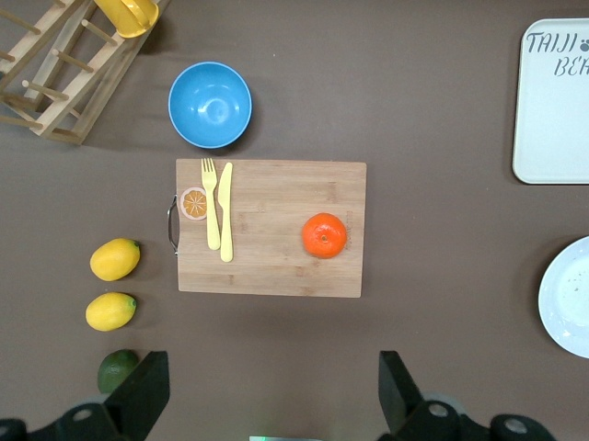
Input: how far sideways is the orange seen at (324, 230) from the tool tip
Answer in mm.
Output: right by 52
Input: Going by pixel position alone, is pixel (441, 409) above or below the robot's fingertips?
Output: below
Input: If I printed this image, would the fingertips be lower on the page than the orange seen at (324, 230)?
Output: yes
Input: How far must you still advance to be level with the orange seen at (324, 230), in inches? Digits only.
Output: 15.8
